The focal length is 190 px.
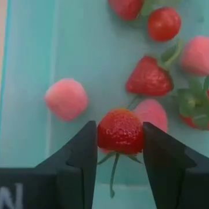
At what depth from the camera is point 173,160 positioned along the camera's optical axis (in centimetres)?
6.8

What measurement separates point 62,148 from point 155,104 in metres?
0.085

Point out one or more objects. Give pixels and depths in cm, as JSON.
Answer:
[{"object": "red strawberry", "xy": [120, 130], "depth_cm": 9.1}]

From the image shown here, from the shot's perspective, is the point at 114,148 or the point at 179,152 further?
the point at 114,148

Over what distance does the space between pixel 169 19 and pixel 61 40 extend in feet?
0.285

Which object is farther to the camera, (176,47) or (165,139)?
(176,47)

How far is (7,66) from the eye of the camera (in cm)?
15.4

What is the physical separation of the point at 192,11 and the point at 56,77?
0.130 meters

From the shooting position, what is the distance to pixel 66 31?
15.7cm

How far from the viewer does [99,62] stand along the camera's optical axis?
15.7 cm

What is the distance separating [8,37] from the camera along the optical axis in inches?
6.12

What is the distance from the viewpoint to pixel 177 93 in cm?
15.2

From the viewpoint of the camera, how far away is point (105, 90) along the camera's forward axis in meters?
0.156

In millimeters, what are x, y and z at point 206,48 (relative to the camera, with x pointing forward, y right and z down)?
(137, 74, -41)

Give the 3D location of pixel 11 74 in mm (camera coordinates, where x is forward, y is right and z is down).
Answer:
(154, -77, -25)

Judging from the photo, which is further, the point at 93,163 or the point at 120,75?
the point at 120,75

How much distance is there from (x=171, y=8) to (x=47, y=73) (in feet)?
0.357

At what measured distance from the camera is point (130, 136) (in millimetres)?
92
